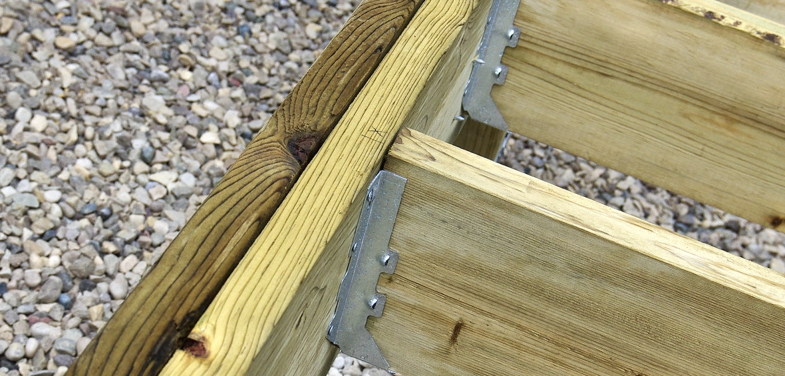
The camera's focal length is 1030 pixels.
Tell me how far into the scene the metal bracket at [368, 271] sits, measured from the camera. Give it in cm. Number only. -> 74.3
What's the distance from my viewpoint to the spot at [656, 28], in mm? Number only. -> 864
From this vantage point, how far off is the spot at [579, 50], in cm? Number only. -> 88.1
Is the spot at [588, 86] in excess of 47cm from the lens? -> yes
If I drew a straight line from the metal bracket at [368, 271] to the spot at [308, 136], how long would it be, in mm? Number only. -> 109
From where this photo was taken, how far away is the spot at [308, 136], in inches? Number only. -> 28.1
